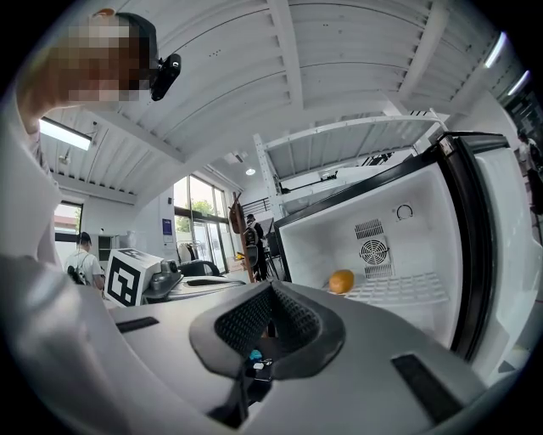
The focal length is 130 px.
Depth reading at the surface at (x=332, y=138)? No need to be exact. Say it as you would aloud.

Eighty-six centimetres

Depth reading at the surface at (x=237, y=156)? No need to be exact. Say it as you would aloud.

Four hundred sixty-six centimetres

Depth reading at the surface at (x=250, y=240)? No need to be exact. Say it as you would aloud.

Two hundred ninety-three centimetres

